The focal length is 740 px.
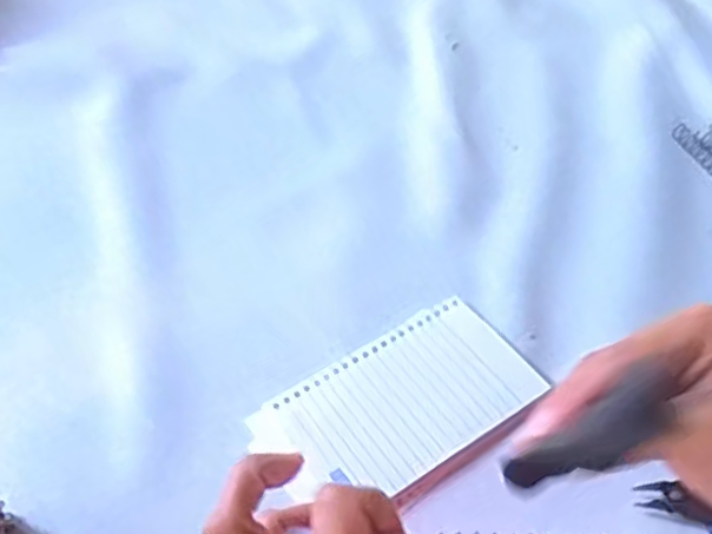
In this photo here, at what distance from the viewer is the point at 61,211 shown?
1.616 ft

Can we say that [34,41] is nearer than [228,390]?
No

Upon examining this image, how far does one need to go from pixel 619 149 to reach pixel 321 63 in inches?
9.47

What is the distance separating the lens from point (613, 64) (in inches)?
23.04

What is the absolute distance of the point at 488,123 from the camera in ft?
1.789

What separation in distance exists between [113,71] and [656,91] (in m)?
0.420

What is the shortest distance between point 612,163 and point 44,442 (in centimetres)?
40.1

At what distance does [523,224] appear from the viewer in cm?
48.2

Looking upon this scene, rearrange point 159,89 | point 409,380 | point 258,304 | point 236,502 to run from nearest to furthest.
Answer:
point 236,502 → point 409,380 → point 258,304 → point 159,89

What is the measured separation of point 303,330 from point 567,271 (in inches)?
6.56

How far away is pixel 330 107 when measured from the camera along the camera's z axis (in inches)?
22.27

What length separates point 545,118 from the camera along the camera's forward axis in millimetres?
545

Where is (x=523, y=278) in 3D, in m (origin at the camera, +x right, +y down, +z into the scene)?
(0.102, 0.007, 0.453)

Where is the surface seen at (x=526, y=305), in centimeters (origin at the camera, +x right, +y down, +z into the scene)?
(10.0, 2.3, 43.9)

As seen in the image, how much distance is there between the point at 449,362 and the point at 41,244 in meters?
0.270

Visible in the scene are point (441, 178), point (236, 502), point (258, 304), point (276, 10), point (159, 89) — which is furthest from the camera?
point (276, 10)

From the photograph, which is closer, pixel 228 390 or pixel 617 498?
pixel 617 498

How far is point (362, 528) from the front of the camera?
263mm

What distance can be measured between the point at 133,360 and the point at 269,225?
12.5cm

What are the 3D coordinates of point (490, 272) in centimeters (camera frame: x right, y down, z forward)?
(8.2, 0.4, 45.5)

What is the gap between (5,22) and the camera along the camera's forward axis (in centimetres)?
64.4

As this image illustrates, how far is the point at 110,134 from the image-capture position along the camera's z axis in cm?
53.7

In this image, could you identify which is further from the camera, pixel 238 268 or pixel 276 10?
pixel 276 10
